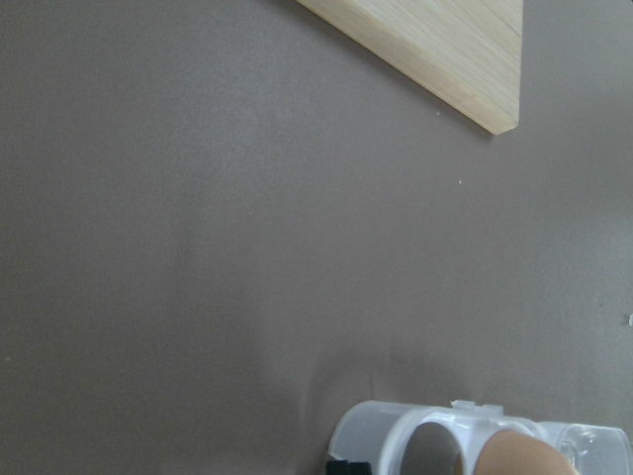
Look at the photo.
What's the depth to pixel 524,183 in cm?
29.9 cm
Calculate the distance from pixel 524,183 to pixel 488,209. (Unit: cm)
4.9 cm
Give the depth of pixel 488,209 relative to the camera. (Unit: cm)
27.0 cm
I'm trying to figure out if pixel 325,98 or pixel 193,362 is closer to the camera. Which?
pixel 193,362
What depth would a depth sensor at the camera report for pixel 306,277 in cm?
18.8 cm
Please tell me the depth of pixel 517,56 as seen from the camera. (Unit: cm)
28.3 cm
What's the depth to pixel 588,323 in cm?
32.1 cm
